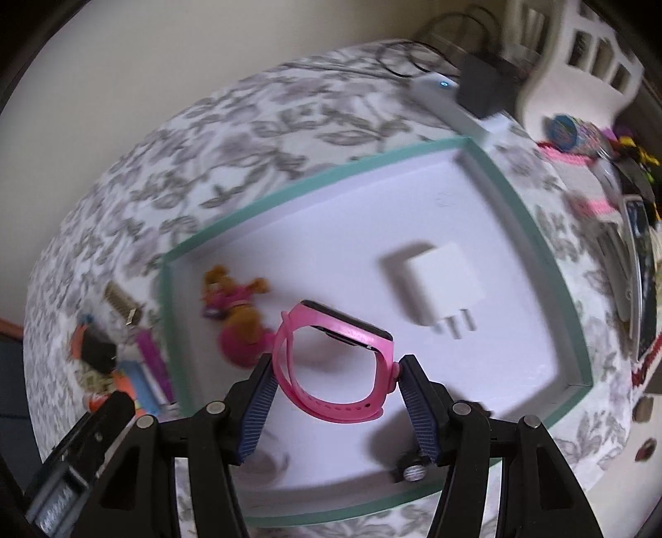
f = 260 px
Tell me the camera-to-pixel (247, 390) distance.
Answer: 8.6 centimetres
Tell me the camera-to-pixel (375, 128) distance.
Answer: 22.3 centimetres
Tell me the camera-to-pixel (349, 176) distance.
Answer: 18.8 centimetres
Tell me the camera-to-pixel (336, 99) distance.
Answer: 24.3 centimetres
